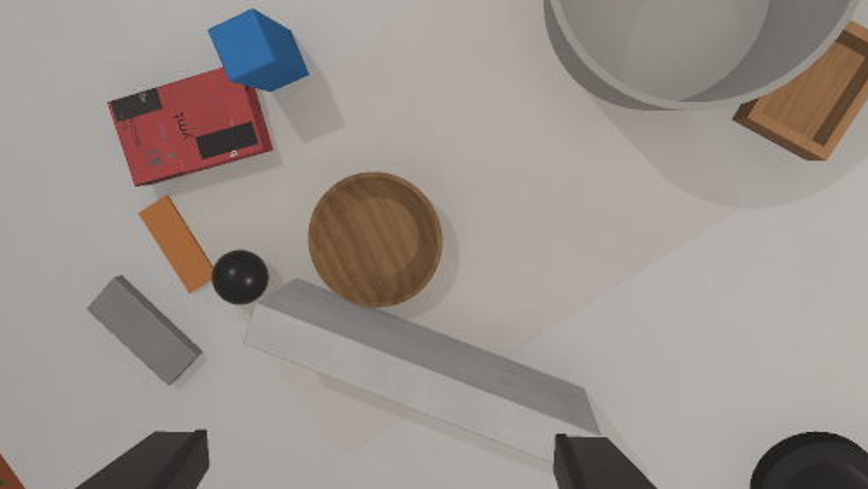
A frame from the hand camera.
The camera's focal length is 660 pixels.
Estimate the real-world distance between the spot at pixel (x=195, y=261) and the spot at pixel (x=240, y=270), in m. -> Roughly 0.059 m
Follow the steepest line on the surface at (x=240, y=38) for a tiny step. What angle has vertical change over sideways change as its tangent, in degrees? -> Roughly 0 deg
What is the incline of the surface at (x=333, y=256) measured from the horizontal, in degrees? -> Roughly 45 deg
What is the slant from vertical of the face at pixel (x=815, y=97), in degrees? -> Roughly 90 deg
